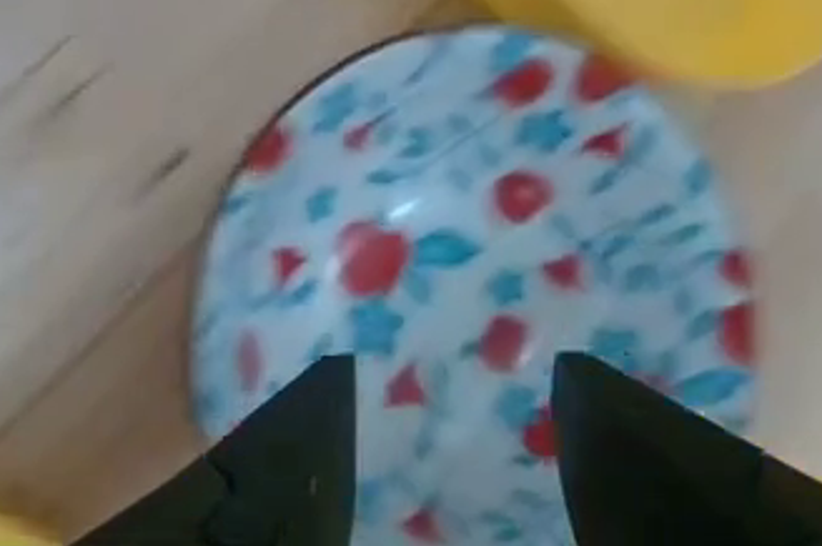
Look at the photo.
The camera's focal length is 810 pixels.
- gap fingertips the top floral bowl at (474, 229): 90 millimeters
